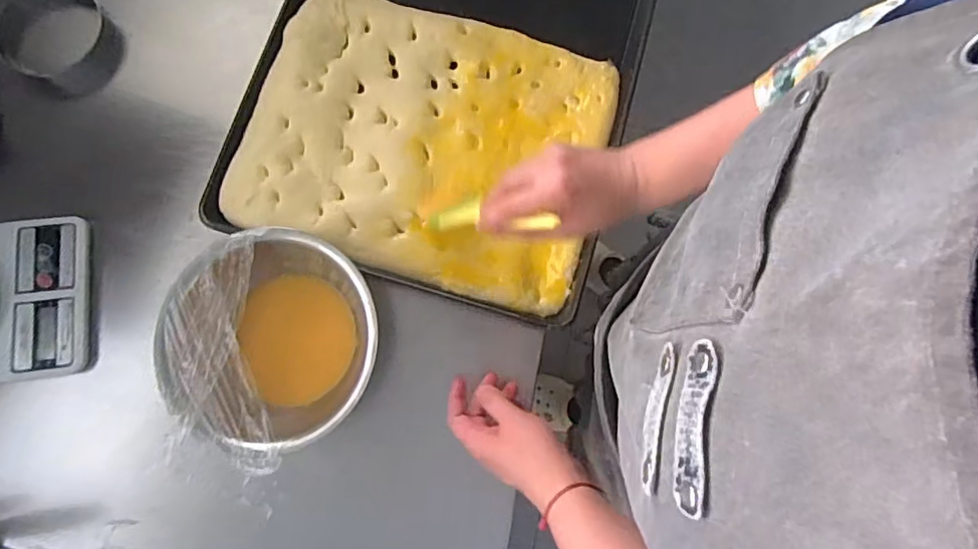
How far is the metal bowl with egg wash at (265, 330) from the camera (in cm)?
53.2
